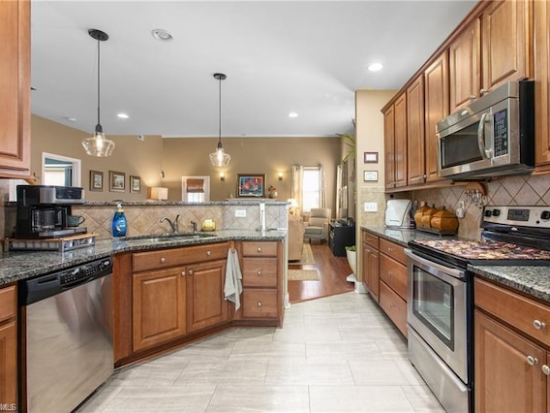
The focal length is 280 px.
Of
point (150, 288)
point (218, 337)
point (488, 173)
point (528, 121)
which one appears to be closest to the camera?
point (528, 121)

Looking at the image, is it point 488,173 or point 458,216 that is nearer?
point 488,173

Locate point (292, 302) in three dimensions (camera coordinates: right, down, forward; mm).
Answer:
(215, 1144, 3366)

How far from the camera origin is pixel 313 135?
7910mm

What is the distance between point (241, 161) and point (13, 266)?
24.6 feet

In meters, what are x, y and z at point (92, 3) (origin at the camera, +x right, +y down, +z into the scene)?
(-1.49, -1.66, 2.36)

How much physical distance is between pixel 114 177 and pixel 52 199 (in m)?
6.25

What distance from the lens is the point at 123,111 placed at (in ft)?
17.6

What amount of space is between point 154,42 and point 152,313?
2.60m

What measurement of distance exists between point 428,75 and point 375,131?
1.36 m

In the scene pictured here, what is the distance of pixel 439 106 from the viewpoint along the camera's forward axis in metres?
2.27

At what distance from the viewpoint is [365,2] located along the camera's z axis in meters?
2.23

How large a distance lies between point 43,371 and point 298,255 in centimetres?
454

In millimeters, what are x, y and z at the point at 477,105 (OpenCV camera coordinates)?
(1220, -608, 1672)

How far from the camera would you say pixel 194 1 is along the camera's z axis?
2.27 meters

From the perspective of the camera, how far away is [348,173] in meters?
6.60

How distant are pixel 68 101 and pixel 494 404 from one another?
624 cm

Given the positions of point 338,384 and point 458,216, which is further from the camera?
point 458,216

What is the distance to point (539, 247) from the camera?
155 cm

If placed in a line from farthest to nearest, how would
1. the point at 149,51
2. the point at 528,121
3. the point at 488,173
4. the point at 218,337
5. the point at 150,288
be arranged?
the point at 149,51 → the point at 218,337 → the point at 150,288 → the point at 488,173 → the point at 528,121

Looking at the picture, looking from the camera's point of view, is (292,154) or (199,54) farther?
(292,154)

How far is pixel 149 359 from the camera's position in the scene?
7.18 feet

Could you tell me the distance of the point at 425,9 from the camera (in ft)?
7.48
